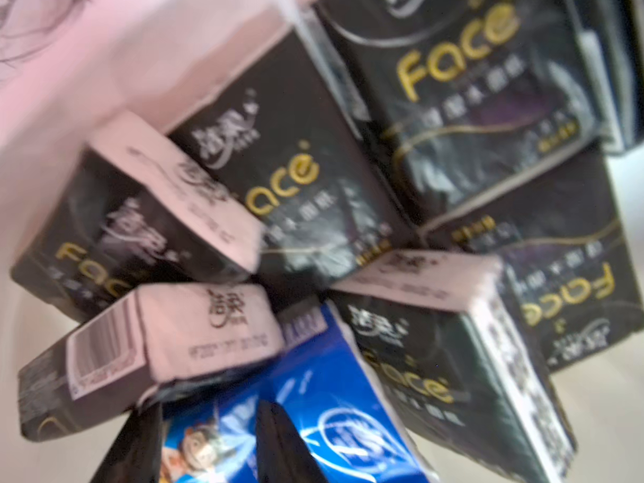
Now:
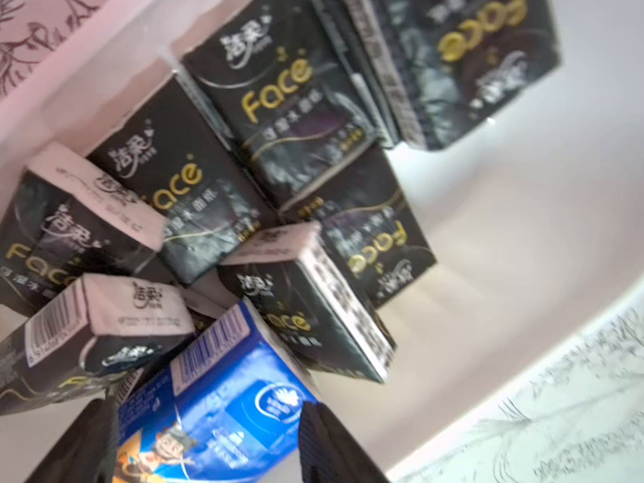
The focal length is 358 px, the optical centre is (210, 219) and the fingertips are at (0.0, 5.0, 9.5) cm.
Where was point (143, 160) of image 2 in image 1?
[240, 146]
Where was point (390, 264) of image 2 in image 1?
[577, 321]
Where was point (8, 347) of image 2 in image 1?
[49, 364]
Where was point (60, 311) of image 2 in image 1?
[108, 333]
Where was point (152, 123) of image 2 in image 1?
[256, 95]
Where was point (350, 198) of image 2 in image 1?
[538, 223]
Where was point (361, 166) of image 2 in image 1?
[567, 178]
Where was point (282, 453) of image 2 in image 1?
out of view
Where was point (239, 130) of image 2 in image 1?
[384, 110]
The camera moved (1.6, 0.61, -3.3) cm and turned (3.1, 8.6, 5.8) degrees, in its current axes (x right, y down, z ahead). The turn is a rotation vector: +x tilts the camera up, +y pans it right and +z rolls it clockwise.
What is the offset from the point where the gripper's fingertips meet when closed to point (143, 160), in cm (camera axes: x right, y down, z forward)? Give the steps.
In image 1: (240, 146)
Lens distortion: small
Corrected for the turn = (240, 146) rotated by (-3.1, -8.6, -5.8) degrees = (180, 166)
Parallax in x = 180 - 143 = 37 px
Pixels from centre = 180 - 210 = -30 px
Depth = (focal length · move right - pixels from centre · move ahead) / parallax = (358 · 1.6 - (-30) · (-3.3)) / 37 = (572.8 - 99) / 37 = 473.8 / 37 = 12.8 cm
Right of the camera = (x - centre x) · depth / focal length = (143 - 210) · 12.8 / 358 = -2.4 cm
Down from the camera = (y - centre y) · depth / focal length = (160 - 219) · 12.8 / 358 = -2.1 cm
From the fingertips = (right, down, depth) - fingertips = (-2.4, -2.1, 12.8) - (0.0, 5.0, 9.5) = (-2.4, -7.1, 3.3) cm
Between the fingers? no
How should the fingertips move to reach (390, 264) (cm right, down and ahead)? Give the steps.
In image 1: (577, 321)
Lens distortion: small
Corrected for the turn = (577, 321) rotated by (-3.1, -8.6, -5.8) degrees = (493, 297)
Parallax in x = 493 - 390 = 103 px
Pixels from centre = 493 - 210 = 283 px
Depth = (focal length · move right - pixels from centre · move ahead) / parallax = (358 · 1.6 - 283 · (-3.3)) / 103 = (572.8 - (-933.9)) / 103 = 1506.7 / 103 = 14.6 cm
Right of the camera = (x - centre x) · depth / focal length = (390 - 210) · 14.6 / 358 = 7.3 cm
Down from the camera = (y - centre y) · depth / focal length = (264 - 219) · 14.6 / 358 = 1.8 cm
From the fingertips = (right, down, depth) - fingertips = (7.3, 1.8, 14.6) - (0.0, 5.0, 9.5) = (7.3, -3.2, 5.1) cm
Between the fingers? no
